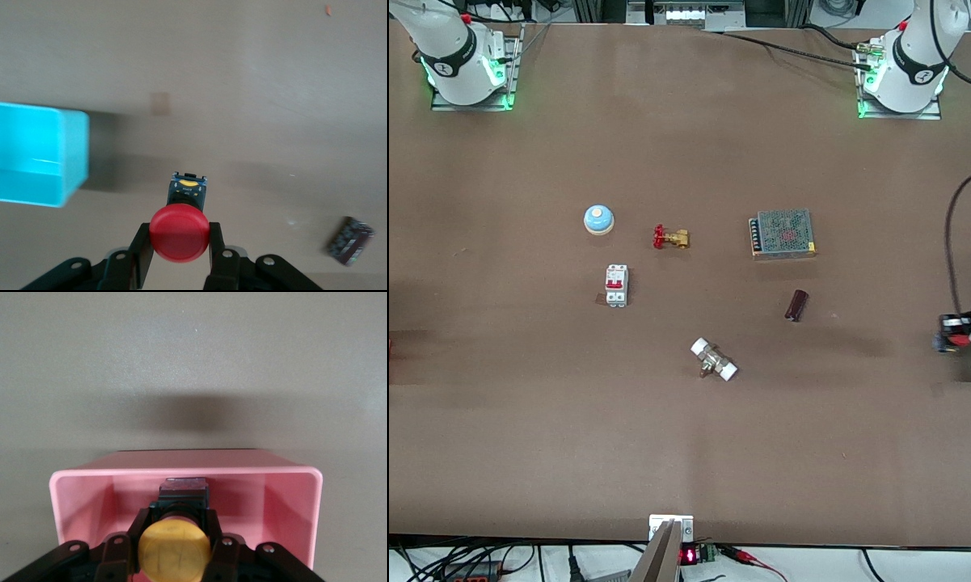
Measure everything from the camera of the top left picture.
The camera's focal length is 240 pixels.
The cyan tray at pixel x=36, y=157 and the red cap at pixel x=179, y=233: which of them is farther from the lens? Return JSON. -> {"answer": "cyan tray"}
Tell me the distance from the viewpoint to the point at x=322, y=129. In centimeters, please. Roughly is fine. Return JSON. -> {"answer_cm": 31}
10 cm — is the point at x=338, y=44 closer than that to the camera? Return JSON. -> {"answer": false}
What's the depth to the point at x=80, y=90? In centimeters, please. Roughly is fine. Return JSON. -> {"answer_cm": 30}
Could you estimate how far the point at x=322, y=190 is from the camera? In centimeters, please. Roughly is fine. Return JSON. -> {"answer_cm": 32}
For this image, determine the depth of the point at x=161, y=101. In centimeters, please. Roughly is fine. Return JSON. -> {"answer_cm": 30}
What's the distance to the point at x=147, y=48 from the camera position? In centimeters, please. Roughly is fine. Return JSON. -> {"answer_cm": 29}
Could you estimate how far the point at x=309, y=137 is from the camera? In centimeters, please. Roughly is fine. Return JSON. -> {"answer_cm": 31}
